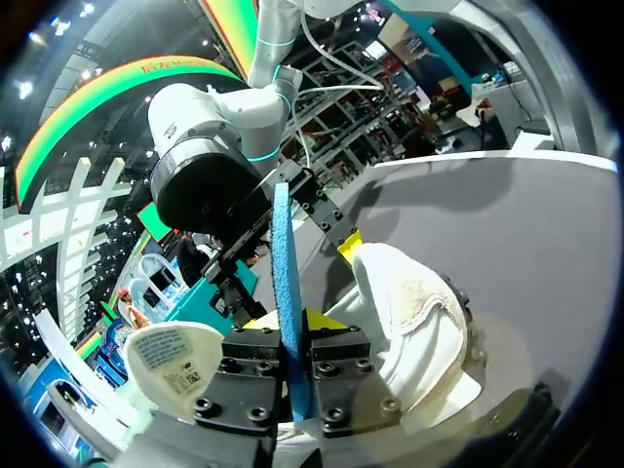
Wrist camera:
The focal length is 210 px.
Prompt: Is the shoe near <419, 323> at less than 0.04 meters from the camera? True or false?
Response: false

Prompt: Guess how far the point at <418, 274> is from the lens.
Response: approx. 0.08 meters

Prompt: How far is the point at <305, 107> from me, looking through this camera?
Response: approx. 1.95 meters

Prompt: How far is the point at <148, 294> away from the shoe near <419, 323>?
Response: approx. 6.41 meters

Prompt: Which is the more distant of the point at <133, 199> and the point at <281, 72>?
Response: the point at <133, 199>

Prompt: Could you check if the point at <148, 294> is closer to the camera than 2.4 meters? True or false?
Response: false

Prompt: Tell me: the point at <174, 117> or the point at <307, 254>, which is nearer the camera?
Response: the point at <174, 117>

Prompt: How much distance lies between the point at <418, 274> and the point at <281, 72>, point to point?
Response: approx. 0.63 meters

